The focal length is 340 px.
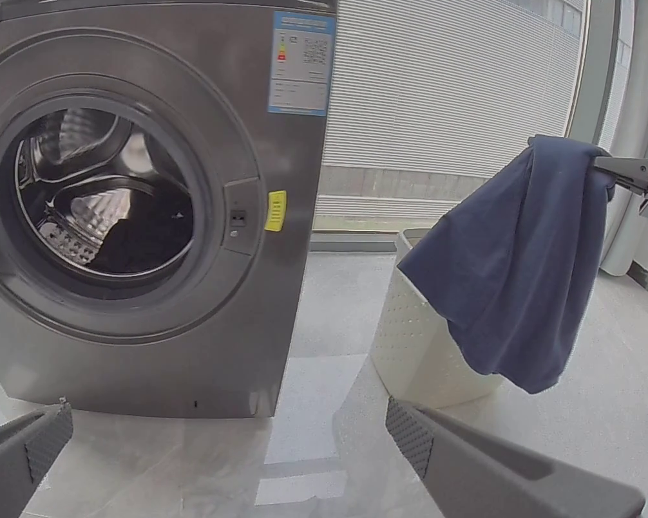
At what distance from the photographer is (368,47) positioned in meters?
1.07

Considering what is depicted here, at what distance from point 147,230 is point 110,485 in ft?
1.66

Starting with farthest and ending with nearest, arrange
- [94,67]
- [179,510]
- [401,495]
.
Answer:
[401,495]
[179,510]
[94,67]

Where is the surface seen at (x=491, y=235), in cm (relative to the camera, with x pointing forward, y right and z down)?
(40.4, 20.4, -2.6)

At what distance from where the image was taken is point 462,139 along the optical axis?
1.38 metres

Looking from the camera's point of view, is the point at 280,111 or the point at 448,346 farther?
the point at 448,346

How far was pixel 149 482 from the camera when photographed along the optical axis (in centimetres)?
48.3

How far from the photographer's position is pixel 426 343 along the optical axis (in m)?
0.67

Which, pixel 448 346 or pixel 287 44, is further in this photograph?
pixel 448 346

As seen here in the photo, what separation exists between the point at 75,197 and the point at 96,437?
0.52 metres

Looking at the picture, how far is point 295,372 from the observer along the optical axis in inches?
31.64

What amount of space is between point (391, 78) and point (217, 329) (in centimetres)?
109.5

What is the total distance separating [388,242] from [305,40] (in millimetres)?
1151

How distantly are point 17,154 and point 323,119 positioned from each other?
1.372ft

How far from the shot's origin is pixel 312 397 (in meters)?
0.75

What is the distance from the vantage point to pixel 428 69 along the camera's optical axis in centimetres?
117.8

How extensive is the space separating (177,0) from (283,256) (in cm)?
33.3

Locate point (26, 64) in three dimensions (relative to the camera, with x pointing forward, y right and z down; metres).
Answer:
(0.233, -0.311, -0.220)

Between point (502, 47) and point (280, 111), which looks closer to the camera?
point (280, 111)

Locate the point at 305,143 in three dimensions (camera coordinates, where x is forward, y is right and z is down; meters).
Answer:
(0.378, -0.018, -0.134)

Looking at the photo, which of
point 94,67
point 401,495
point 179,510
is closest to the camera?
point 94,67

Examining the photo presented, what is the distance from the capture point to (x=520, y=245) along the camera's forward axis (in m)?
0.39

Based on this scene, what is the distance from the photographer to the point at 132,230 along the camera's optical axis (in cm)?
61.0
